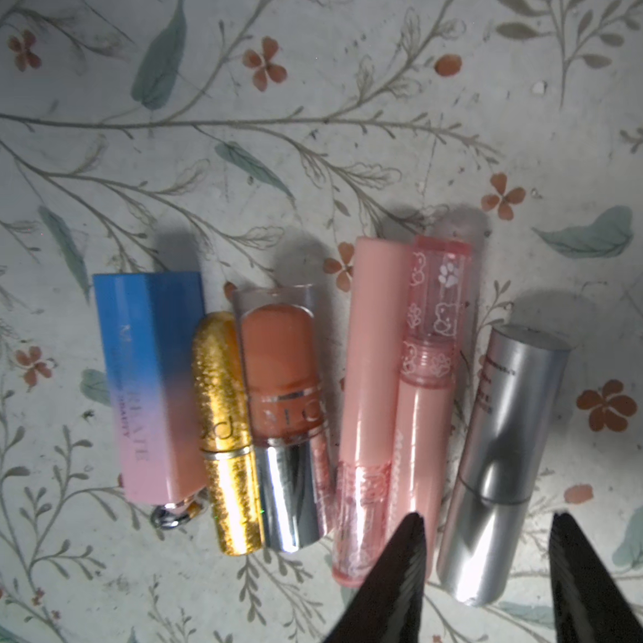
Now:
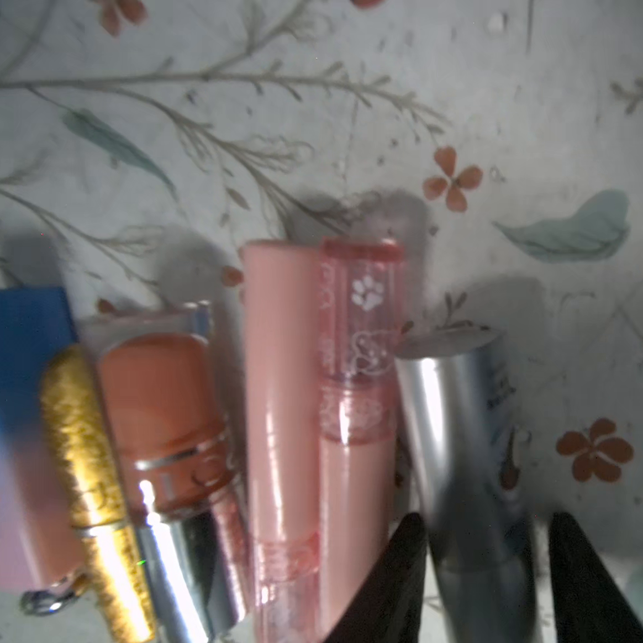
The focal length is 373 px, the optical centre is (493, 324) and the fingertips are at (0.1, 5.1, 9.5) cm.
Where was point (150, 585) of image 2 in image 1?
[257, 502]
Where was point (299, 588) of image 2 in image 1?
[373, 508]
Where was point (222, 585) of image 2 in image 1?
[311, 507]
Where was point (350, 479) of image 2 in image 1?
[422, 416]
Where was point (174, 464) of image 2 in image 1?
[289, 402]
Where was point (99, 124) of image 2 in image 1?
[243, 152]
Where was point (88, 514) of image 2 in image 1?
[218, 441]
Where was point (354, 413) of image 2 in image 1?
[431, 364]
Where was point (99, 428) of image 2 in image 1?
[233, 375]
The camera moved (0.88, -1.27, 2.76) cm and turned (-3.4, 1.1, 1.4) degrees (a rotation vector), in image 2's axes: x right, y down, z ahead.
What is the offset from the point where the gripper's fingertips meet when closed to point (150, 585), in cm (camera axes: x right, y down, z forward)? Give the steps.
Match in image 1: (257, 502)
Lens distortion: small
Without the rotation = (257, 502) rotated by (3.4, -1.1, -1.4) degrees = (257, 483)
Shift in x = 257 - 150 = 107 px
Pixels from centre = 257 - 493 = -236 px
Depth = (focal length * move right - pixels from centre * move ahead) / shift = (373 * 0.88 - (-236) * 2.76) / 107 = (328.24 - (-651.36)) / 107 = 979.6 / 107 = 9.2 cm
Right of the camera: about -8.5 cm
Down from the camera: about 6.0 cm
From the fingertips = (right, down, depth) - fingertips = (-8.5, 6.0, 9.2) - (0.1, 5.1, 9.5) = (-8.6, 0.9, -0.3) cm
Would closing now pinch that exact spot? no
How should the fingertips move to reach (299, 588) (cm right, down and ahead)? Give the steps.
Match in image 1: (373, 508)
Lens distortion: small
Without the rotation = (373, 508) rotated by (3.4, -1.1, -1.4) degrees = (373, 485)
Shift in y = 485 - 588 = -103 px
Pixels from centre = 485 - 324 = 161 px
Depth = (focal length * move down - pixels from centre * move ahead) / shift = (373 * (-1.27) - 161 * 2.76) / (-103) = (-473.71 - 444.36) / (-103) = -918.07 / (-103) = 8.9 cm
Right of the camera: about -4.6 cm
Down from the camera: about 5.9 cm
From the fingertips = (right, down, depth) - fingertips = (-4.6, 5.9, 8.9) - (0.1, 5.1, 9.5) = (-4.7, 0.8, -0.6) cm
Would closing now pinch that exact spot? maybe
